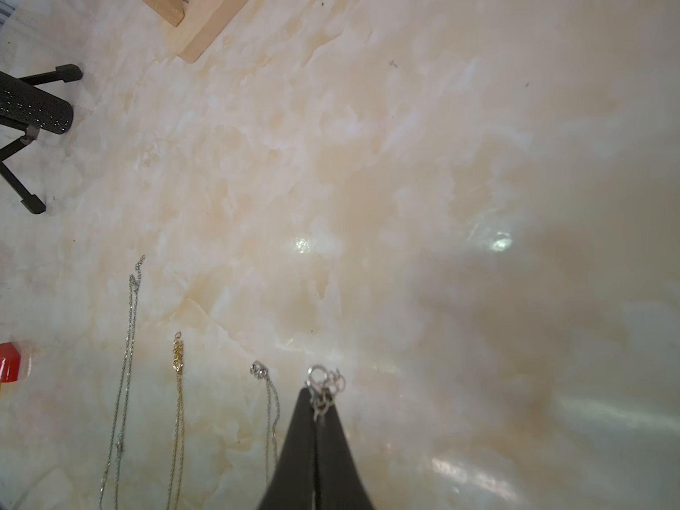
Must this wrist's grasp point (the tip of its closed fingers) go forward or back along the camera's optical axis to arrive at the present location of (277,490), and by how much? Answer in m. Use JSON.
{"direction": "back", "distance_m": 0.038}

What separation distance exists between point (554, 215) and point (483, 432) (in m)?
0.084

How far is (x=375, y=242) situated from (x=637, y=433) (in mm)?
108

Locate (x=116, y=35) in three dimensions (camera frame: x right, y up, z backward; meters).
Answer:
(-0.231, 0.212, -0.266)

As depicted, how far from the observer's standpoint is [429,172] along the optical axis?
135mm

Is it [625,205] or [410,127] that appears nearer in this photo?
[625,205]

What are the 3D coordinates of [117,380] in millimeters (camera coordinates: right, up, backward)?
(-197, -103, -238)

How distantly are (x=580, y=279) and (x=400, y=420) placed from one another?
9.0 centimetres

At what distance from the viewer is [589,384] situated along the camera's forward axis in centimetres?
11.1

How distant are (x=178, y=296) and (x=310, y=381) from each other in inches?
4.93

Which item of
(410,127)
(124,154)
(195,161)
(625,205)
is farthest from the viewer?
(124,154)

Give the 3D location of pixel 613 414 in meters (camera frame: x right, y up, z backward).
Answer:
(0.092, -0.050, -0.108)

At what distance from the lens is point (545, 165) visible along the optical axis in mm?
118

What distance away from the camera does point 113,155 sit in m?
0.259

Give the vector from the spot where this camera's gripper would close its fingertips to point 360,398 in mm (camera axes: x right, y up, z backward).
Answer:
(18, -18, -49)

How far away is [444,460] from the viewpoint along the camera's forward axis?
12.9 cm

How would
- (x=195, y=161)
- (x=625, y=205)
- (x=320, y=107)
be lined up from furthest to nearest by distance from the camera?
1. (x=195, y=161)
2. (x=320, y=107)
3. (x=625, y=205)

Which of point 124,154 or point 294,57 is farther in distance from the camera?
point 124,154

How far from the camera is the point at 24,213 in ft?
1.178

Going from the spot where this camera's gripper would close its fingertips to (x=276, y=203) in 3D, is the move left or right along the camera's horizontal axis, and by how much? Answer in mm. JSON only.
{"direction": "left", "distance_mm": 31}

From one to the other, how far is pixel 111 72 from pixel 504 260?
1.251 ft

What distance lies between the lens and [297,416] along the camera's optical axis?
8.0 centimetres

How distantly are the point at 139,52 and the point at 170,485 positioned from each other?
344mm

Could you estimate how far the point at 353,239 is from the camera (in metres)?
0.150

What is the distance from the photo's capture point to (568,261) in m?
0.114

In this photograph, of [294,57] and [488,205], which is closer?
[488,205]

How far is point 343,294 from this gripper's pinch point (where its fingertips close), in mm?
62
